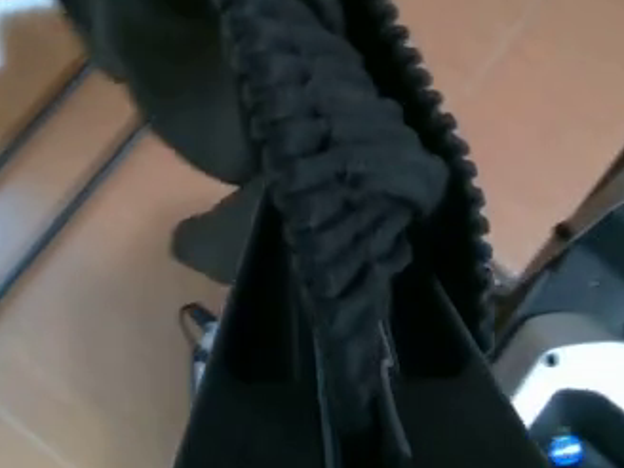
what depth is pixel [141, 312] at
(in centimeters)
approximately 114.8 cm
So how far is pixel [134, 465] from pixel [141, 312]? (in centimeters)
approximately 27.3 cm
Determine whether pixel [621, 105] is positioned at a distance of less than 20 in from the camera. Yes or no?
no
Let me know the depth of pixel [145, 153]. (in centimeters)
approximately 118.1 cm
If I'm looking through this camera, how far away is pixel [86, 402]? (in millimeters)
approximately 1110 mm
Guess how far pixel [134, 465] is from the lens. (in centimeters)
approximately 110.9 cm
